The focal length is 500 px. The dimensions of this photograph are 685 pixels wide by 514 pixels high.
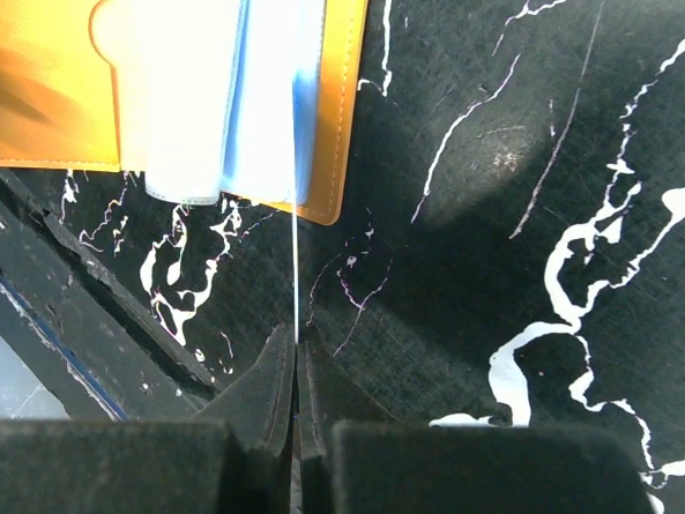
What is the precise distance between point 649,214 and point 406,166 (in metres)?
0.064

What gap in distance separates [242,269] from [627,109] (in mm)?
141

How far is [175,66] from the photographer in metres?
0.160

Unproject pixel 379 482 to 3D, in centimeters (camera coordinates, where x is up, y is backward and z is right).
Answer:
(-1.4, -3.1, 0.2)

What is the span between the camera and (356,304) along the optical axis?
181 millimetres

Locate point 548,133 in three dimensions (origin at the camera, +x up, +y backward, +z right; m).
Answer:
(0.031, -0.132, 0.052)

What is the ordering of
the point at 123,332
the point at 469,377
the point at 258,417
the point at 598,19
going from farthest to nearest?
the point at 123,332 > the point at 469,377 > the point at 598,19 > the point at 258,417

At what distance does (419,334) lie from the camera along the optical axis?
0.171 metres

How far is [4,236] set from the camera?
12.33 inches

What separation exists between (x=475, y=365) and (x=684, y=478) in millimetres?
62

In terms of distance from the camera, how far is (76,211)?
0.252 m

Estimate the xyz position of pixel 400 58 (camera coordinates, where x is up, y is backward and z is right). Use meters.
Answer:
(0.056, -0.144, 0.016)

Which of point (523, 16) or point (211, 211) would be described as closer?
point (523, 16)

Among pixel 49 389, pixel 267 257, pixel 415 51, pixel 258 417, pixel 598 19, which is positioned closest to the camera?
pixel 258 417

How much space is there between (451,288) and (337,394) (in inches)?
3.14

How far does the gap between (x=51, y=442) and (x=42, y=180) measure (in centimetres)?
27.7

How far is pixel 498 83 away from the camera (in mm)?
134

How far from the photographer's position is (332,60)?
15.2 centimetres

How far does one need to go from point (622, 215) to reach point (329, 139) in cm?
8.5

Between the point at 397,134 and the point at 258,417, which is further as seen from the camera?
the point at 397,134

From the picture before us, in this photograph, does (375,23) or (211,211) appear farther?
(211,211)

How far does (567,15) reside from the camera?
0.122m

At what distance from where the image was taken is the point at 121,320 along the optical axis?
278mm
